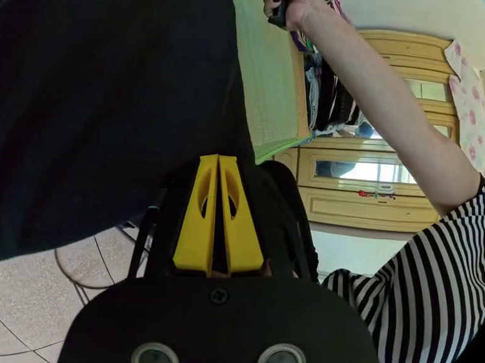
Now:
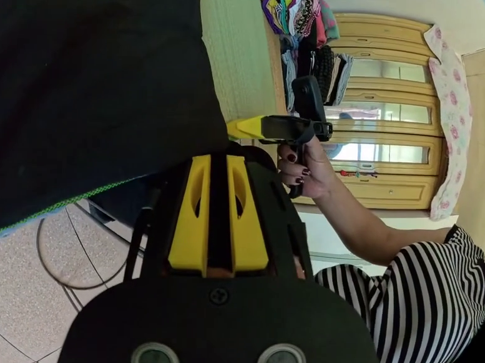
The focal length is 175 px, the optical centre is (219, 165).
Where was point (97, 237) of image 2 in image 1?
[114, 241]
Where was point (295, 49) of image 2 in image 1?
[319, 66]
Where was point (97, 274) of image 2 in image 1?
[109, 275]
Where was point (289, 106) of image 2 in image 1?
[311, 124]
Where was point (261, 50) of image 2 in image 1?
[286, 68]
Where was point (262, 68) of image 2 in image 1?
[287, 87]
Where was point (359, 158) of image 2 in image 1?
[378, 178]
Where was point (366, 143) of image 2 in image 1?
[385, 163]
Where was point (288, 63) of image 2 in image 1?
[311, 80]
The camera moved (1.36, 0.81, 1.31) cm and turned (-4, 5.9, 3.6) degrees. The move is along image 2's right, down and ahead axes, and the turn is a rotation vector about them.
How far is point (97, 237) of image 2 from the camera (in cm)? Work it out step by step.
In image 1: (114, 241)
Lens distortion: too large to triangulate
Depth ~ 61.8 cm
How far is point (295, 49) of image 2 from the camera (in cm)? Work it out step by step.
In image 1: (319, 66)
Lens distortion: too large to triangulate
Depth ~ 94.9 cm
